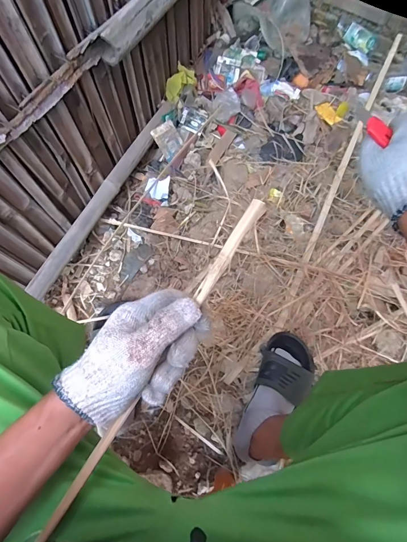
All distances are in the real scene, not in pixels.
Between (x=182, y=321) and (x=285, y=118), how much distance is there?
34.38 inches

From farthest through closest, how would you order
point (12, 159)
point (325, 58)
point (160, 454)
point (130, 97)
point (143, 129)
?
point (325, 58)
point (143, 129)
point (130, 97)
point (160, 454)
point (12, 159)

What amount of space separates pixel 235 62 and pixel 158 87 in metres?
0.28

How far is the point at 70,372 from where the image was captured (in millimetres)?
295

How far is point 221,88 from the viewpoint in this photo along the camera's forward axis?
0.98 metres

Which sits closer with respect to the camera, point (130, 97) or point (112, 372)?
point (112, 372)

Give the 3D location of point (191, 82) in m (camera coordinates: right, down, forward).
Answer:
(-0.035, -0.537, 0.919)

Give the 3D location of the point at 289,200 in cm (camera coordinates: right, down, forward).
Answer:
(23.8, -19.7, 89.8)

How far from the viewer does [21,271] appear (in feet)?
2.44

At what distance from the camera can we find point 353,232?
88.1 cm

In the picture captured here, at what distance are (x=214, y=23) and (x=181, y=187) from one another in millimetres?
535

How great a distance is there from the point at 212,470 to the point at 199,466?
3.2 cm

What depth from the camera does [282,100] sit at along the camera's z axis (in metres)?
1.00

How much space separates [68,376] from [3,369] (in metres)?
0.10

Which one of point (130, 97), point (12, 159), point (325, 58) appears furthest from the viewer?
point (325, 58)

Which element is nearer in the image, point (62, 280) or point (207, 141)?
point (62, 280)

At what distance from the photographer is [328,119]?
969 millimetres

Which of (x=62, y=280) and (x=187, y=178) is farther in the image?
(x=187, y=178)

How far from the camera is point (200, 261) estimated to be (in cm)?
84.9

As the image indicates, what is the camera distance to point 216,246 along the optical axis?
0.84 meters

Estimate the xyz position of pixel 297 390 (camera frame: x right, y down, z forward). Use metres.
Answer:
(0.199, 0.254, 0.685)

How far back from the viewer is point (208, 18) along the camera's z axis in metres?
1.00

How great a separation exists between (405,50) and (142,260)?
1082mm
